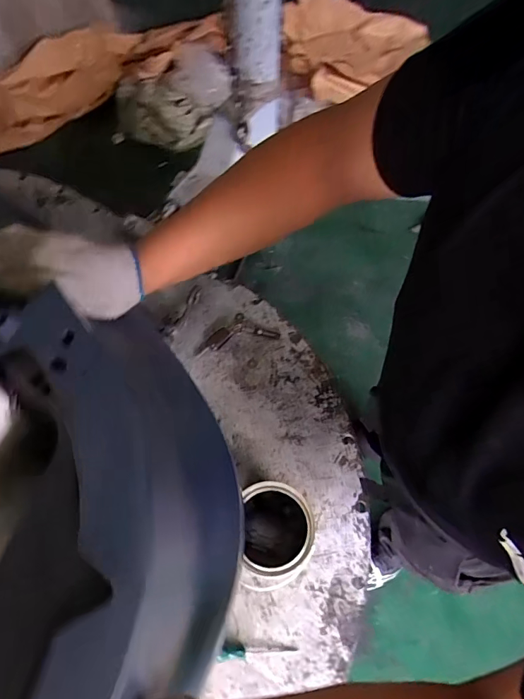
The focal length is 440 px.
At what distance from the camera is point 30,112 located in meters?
2.21

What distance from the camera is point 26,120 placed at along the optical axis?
7.229 ft

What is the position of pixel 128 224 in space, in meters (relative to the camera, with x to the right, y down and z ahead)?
(-0.395, -0.370, 1.296)

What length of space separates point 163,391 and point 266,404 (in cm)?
59.9

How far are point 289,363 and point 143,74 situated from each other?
1.84 meters

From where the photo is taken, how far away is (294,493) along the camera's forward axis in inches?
32.63

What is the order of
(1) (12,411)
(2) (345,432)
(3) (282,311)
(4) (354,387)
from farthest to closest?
(3) (282,311)
(4) (354,387)
(2) (345,432)
(1) (12,411)

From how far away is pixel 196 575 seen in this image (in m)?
0.39

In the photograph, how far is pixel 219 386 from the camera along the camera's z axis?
106.8 centimetres

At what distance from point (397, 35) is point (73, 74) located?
1.65 metres

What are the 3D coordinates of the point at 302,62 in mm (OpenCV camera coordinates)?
(199, -1408, 2142)

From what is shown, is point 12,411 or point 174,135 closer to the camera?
point 12,411

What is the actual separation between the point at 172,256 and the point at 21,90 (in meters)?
2.40

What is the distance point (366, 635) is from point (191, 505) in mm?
1146

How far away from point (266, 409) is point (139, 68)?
77.83 inches

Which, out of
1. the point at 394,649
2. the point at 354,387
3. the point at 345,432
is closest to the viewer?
the point at 345,432

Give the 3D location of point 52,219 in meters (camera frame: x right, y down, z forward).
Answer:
(-0.645, -0.399, 1.346)

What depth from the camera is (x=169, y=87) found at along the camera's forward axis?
2127 mm

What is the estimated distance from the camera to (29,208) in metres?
1.39

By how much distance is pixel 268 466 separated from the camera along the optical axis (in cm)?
98.7

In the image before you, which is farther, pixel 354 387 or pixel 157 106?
pixel 157 106

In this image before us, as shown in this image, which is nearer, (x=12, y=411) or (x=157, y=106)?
(x=12, y=411)

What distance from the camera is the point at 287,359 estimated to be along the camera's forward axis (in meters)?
1.10
